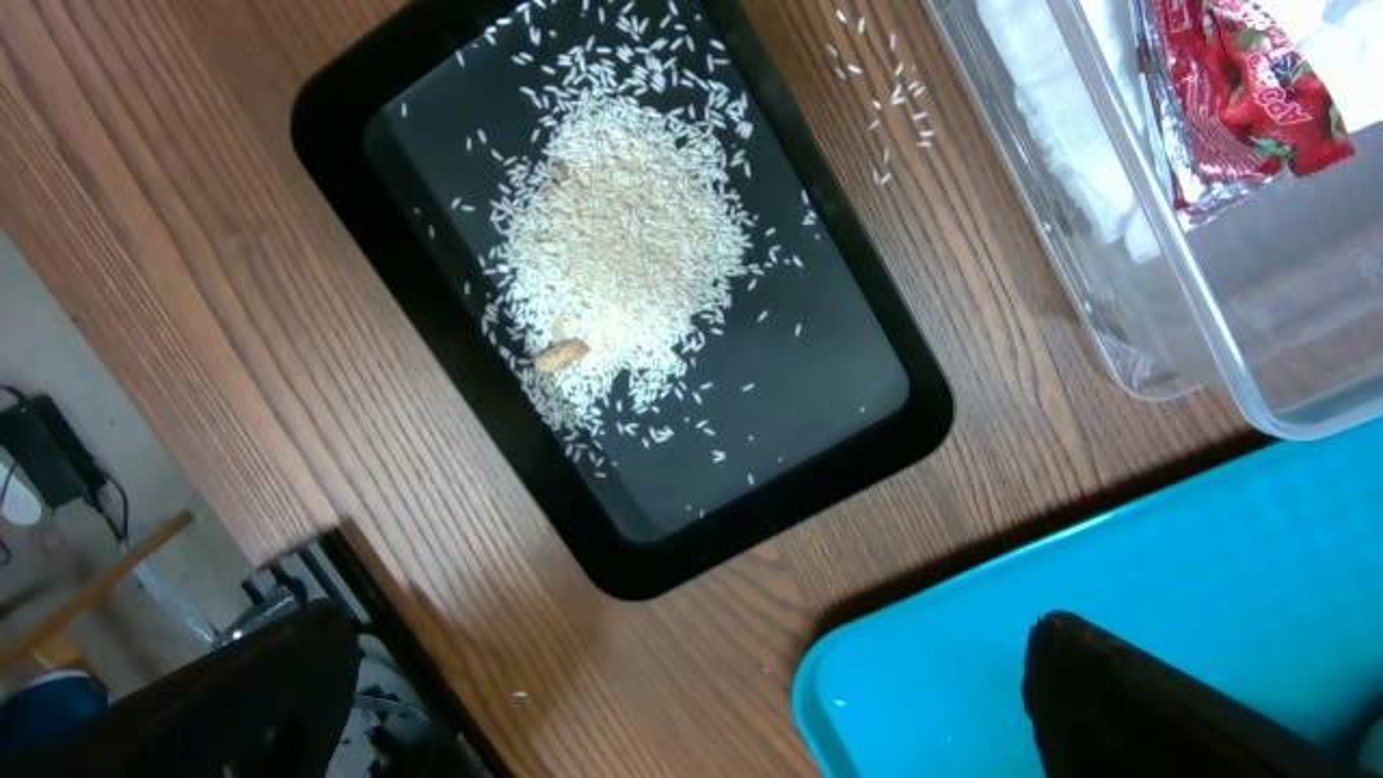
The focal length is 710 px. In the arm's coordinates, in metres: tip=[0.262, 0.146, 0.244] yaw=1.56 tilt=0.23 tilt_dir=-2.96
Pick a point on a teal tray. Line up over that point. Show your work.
Teal tray: pixel (1226, 571)
Spot straight below the gripper: (714, 341)
Error right in the picture ≈ 0.261 m
Error up in the picture ≈ -0.111 m
Picture right, in the arm's axes = (cos(yaw), sin(yaw)) = (cos(1.56), sin(1.56)) = (0.011, 1.000)
Picture up, in the arm's axes = (-sin(yaw), cos(yaw)) = (-1.000, 0.011)
Move = error right × picture right + error up × picture up = 0.261 × (0.011, 1.000) + (-0.111) × (-1.000, 0.011) = (0.114, 0.260) m
New position = tip + move = (0.262, 0.146) + (0.114, 0.260) = (0.376, 0.406) m
Length of the move = √(0.114² + 0.260²) = 0.284 m
Lined up already (within 0.02 m)? 0.284 ≥ 0.02, so no
